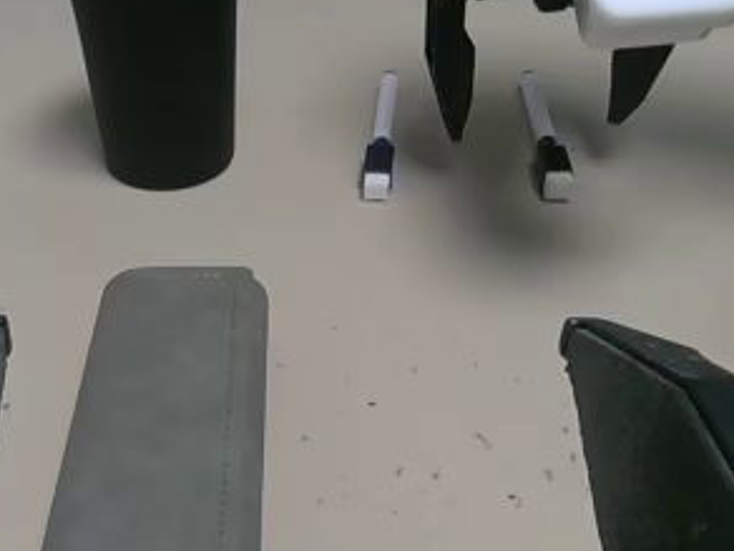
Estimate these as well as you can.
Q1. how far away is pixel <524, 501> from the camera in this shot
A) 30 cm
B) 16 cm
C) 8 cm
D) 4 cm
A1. A

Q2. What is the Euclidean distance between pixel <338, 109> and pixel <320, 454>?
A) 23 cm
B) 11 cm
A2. A

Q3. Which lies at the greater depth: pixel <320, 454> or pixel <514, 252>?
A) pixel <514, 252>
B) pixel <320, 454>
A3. A

